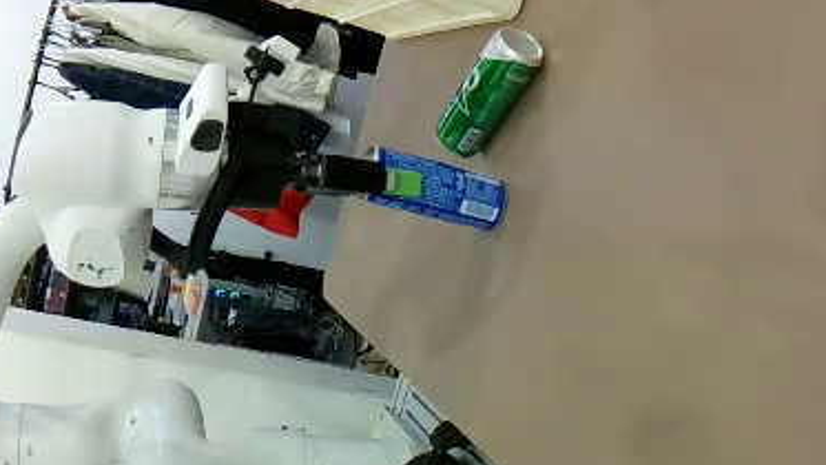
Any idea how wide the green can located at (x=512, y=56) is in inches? ~2.1 inches.
